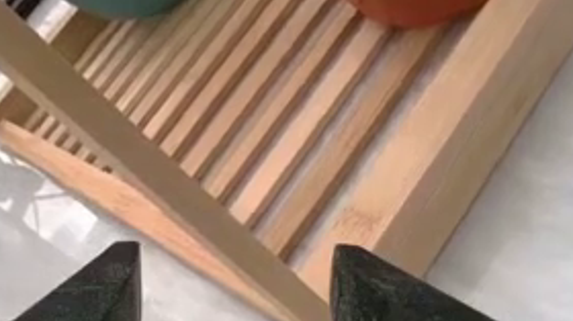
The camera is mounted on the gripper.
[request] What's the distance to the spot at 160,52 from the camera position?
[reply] 42.5 centimetres
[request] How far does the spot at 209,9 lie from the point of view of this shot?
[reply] 42.9 centimetres
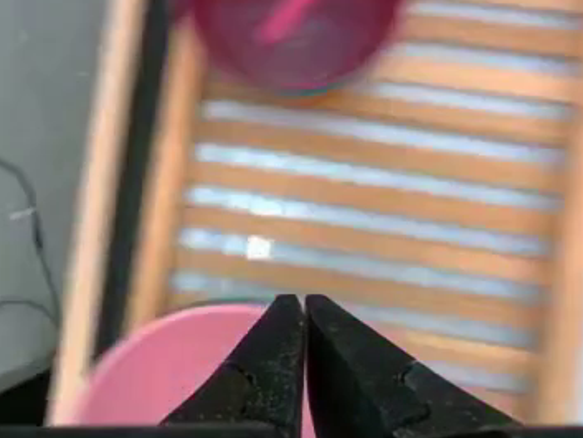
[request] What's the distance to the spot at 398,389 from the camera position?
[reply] 6.8 centimetres
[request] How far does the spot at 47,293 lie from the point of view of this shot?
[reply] 112.9 centimetres
